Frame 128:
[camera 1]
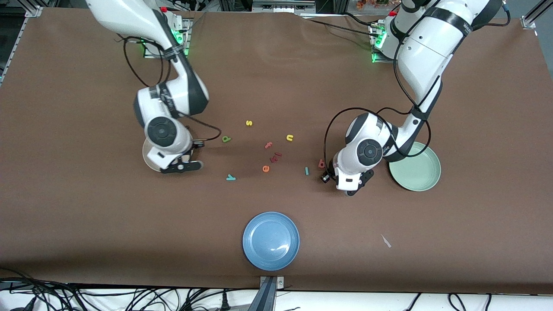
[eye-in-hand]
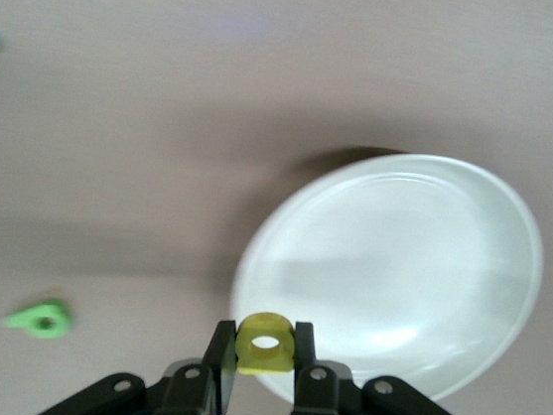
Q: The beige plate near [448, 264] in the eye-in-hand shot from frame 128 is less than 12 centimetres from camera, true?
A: nope
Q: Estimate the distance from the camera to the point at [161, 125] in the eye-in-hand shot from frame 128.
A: 21.0 centimetres
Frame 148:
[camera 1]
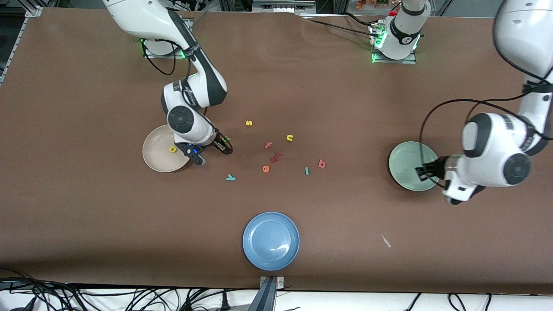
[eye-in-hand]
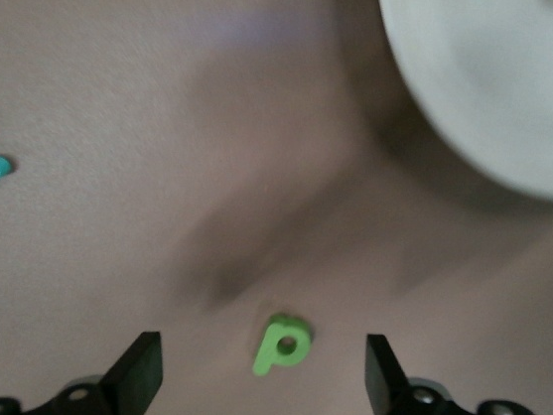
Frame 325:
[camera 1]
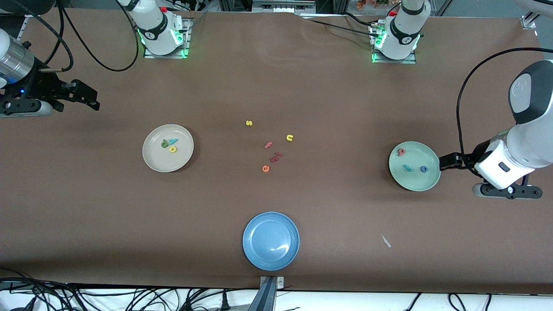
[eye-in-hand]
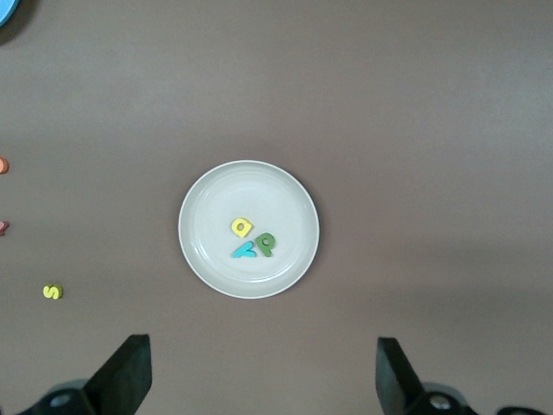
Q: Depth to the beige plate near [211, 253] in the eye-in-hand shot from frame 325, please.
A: 56.6 centimetres
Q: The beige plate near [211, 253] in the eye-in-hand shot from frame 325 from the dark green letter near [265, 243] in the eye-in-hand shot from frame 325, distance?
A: 8.2 centimetres
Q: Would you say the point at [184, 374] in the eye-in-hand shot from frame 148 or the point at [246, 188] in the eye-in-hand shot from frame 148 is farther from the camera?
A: the point at [184, 374] in the eye-in-hand shot from frame 148
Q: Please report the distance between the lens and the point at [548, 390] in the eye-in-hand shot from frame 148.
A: 22.0 centimetres
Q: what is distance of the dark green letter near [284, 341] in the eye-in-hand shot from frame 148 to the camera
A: 19.9 centimetres
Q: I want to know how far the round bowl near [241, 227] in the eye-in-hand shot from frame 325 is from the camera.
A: 55.8 centimetres
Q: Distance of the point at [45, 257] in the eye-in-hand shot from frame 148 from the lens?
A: 18.1 centimetres
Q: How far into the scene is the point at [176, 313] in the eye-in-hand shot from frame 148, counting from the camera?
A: 19.3 centimetres
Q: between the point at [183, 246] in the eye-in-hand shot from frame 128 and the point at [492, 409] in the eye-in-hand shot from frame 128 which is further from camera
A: the point at [492, 409] in the eye-in-hand shot from frame 128
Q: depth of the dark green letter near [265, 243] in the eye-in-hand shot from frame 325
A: 55.7 centimetres
